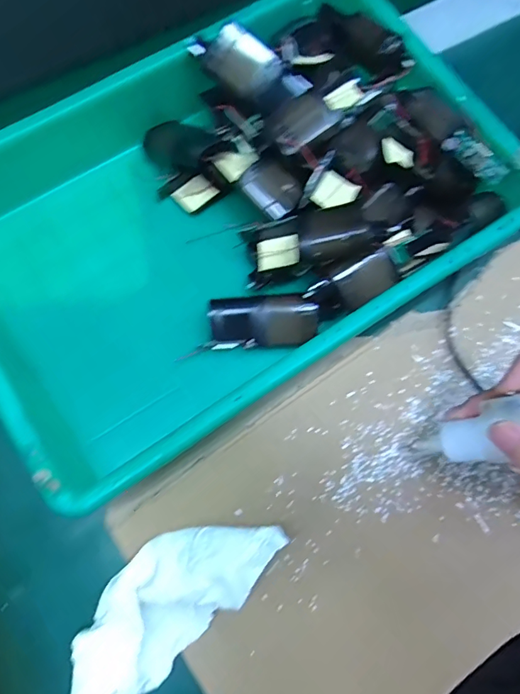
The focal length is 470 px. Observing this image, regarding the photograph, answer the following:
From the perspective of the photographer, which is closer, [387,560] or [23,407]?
[23,407]

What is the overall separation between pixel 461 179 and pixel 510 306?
10.2 cm

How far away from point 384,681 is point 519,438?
170mm

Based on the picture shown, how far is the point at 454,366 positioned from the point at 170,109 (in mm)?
291

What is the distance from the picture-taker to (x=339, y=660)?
28.9 cm

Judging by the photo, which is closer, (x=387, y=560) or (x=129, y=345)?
(x=387, y=560)

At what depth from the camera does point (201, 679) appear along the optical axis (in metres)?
0.283

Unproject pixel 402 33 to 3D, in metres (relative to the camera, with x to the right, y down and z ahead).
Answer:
(0.102, -0.226, 0.345)

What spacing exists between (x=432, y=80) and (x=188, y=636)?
1.317ft

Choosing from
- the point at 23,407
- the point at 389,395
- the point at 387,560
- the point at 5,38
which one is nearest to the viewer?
the point at 23,407

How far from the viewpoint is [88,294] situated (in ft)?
1.137

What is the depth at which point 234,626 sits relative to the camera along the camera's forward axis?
291 millimetres

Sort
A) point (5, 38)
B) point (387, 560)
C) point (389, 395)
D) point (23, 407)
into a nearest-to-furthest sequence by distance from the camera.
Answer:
point (23, 407), point (387, 560), point (389, 395), point (5, 38)

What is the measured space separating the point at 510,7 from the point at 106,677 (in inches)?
24.28

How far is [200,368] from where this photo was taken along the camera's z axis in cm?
33.0

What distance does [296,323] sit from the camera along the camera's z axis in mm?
326

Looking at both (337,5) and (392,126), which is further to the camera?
(337,5)

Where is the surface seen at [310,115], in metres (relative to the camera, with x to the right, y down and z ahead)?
(0.033, -0.152, 0.312)

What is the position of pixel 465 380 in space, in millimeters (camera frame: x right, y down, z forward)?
(145, 23, 340)

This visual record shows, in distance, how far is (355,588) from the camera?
11.75 inches

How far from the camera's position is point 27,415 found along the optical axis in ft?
0.869

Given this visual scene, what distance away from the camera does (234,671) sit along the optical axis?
0.285 meters

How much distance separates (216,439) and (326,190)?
18.8 cm
